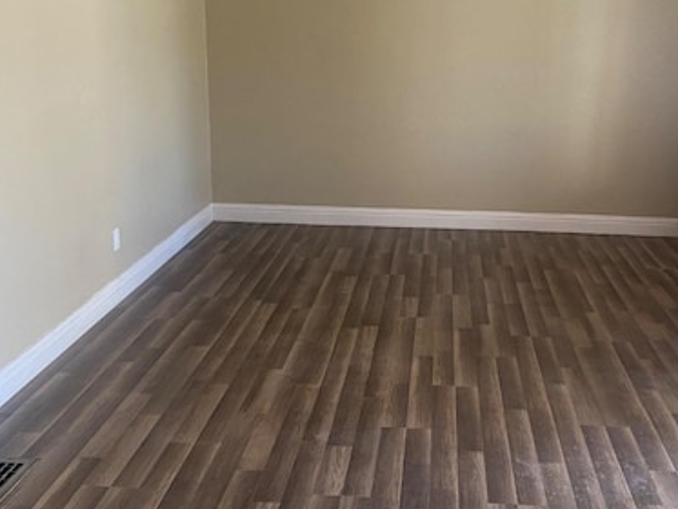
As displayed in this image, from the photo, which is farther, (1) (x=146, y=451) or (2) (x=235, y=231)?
(2) (x=235, y=231)

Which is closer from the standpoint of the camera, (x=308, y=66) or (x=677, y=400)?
(x=677, y=400)

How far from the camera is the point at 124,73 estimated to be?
14.9 feet

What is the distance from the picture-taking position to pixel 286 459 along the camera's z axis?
299 centimetres

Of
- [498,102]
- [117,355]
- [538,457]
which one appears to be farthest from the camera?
[498,102]

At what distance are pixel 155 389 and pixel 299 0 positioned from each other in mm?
3320

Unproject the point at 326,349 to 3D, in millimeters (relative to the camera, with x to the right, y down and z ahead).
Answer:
(-56, 440, 3937)

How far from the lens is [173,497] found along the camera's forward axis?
2.76 metres

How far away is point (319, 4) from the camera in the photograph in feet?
19.2

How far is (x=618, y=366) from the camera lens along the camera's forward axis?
148 inches

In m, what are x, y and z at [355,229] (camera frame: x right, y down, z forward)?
(0.12, -0.18, 6.11)

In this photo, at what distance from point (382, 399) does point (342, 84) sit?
312cm

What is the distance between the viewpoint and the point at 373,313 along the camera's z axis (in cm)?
441

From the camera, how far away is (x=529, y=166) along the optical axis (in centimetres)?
597

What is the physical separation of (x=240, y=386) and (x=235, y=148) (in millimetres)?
2983

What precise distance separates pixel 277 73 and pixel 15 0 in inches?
111

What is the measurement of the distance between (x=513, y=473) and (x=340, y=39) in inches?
150

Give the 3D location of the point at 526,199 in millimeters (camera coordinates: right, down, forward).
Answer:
(1360, -403, 6051)

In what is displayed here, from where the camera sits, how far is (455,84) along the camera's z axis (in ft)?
19.3

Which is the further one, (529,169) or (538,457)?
(529,169)

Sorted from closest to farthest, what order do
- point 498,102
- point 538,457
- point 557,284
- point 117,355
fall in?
1. point 538,457
2. point 117,355
3. point 557,284
4. point 498,102

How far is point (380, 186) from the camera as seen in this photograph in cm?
616

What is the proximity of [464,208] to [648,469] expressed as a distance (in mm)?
3421
